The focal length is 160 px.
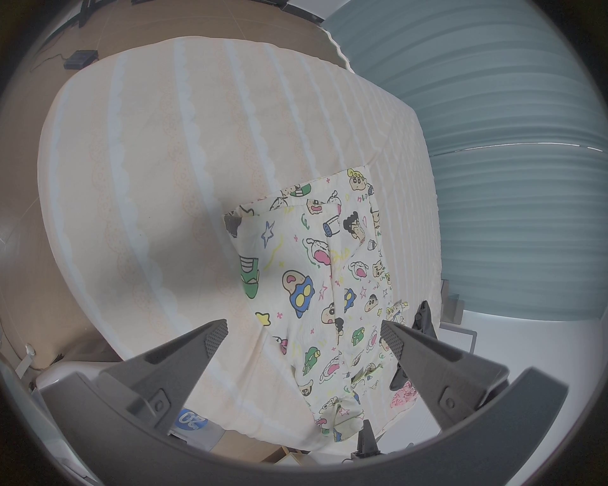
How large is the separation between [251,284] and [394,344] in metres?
0.128

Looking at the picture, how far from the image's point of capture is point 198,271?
0.463 ft

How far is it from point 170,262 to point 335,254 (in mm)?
195

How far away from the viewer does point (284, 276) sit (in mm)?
183

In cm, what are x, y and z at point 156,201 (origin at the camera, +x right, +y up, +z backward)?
(-13.3, 3.8, -11.5)

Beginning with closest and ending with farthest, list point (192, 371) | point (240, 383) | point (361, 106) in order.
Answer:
point (192, 371)
point (240, 383)
point (361, 106)

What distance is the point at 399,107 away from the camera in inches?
21.58

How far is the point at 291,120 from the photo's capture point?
0.207 m

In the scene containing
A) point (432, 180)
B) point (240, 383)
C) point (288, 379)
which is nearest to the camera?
point (240, 383)

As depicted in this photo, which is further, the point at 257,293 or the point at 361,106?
the point at 361,106

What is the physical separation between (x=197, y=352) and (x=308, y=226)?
182 millimetres

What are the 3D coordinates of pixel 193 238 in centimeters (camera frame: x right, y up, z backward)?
(-10.4, 0.4, -13.8)

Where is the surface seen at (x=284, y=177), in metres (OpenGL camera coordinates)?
(-0.025, 0.084, -0.203)

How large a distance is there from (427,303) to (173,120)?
1052 mm

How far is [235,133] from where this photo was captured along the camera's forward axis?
159 mm

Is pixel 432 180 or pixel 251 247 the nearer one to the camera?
pixel 251 247

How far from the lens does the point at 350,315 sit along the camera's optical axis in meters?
0.295

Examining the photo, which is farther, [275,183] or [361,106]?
[361,106]

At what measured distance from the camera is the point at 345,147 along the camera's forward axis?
284 millimetres

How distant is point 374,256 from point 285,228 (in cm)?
23.9

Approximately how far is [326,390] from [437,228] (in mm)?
1155

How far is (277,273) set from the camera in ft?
0.587

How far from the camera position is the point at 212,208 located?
0.149m
